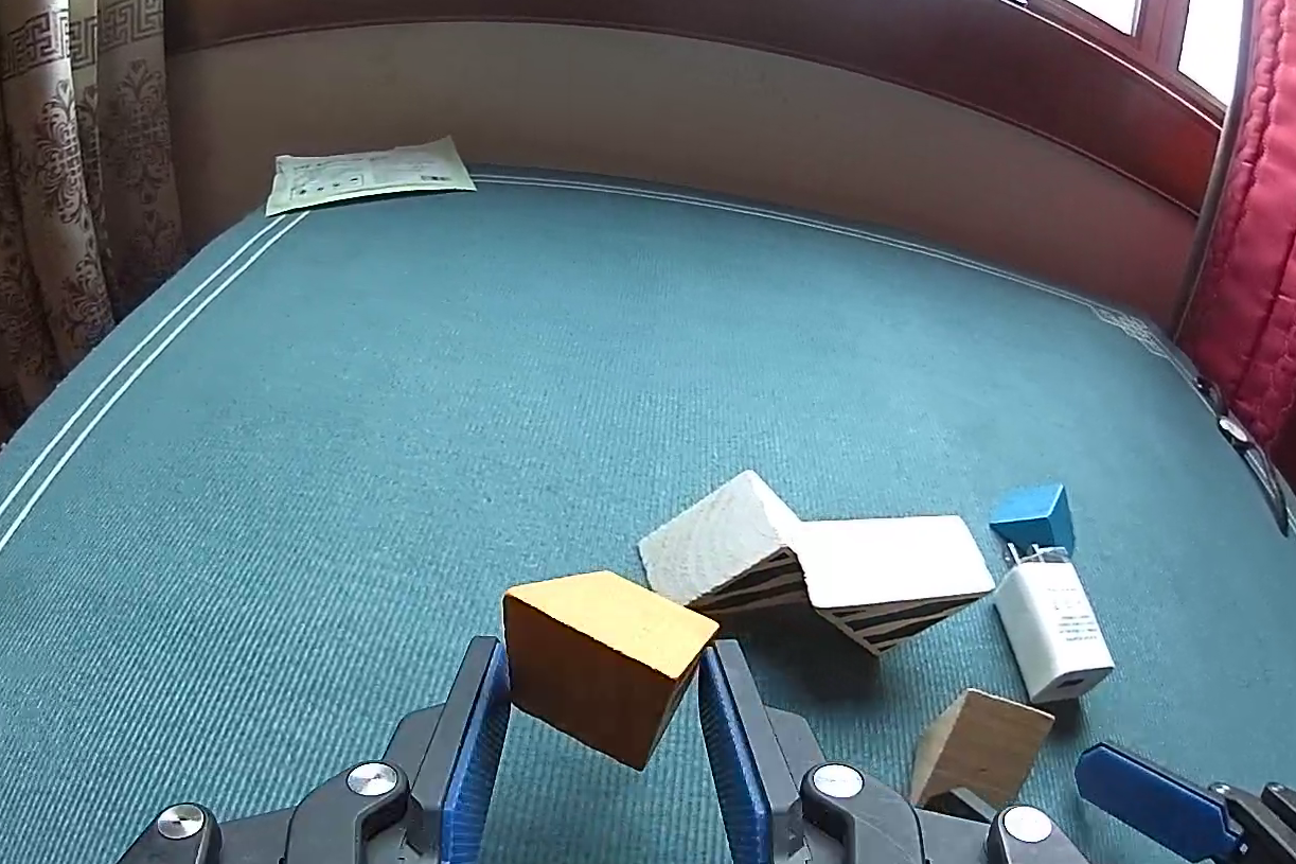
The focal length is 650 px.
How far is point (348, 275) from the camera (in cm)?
31.1
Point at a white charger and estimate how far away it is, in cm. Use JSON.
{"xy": [1049, 620], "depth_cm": 16.5}
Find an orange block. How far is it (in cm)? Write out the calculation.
Location: (601, 654)
Edges: (503, 605), (679, 698)
Span in pixels = sqrt((679 - 503)^2 + (698 - 605)^2) = 199 px
Real span: about 3.1 cm
Depth = focal length * real span / span in pixels = 650 * 3.1 / 199 = 10.1 cm
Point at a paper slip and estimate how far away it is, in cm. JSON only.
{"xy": [319, 180], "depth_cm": 39.8}
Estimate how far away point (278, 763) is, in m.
0.135
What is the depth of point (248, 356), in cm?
25.4
